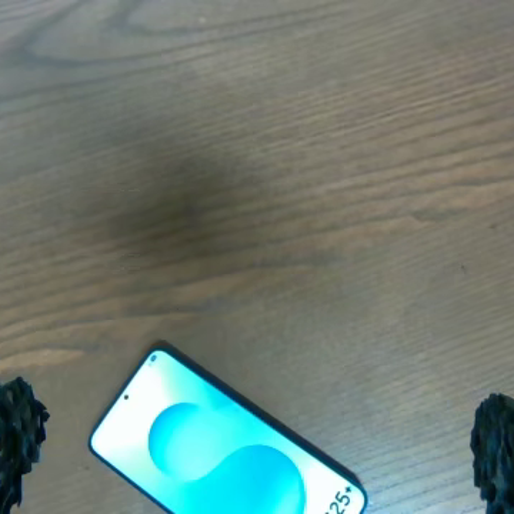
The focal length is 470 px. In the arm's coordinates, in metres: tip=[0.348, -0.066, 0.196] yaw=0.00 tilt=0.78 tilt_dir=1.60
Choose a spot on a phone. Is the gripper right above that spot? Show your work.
Phone: at (206, 454)
Where the gripper would land: (263, 416)
Error right in the picture: about -0.034 m
Error up in the picture: about -0.022 m
Picture right, in the arm's axes = (cos(yaw), sin(yaw)) = (cos(0.00), sin(0.00)) = (1.000, 0.000)
Picture up, in the arm's axes = (-sin(yaw), cos(yaw)) = (0.000, 1.000)
Move = error right * picture right + error up * picture up = -0.034 * (1.000, 0.000) + (-0.022) * (0.000, 1.000) = (-0.034, -0.022) m
Goal = tip + move = (0.348, -0.066) + (-0.034, -0.022) = (0.314, -0.088) m
Distance to move = sqrt((-0.034)^2 + (-0.022)^2) = 0.040 m
Lined up (within 0.02 m)? 0.040 >= 0.02, so no
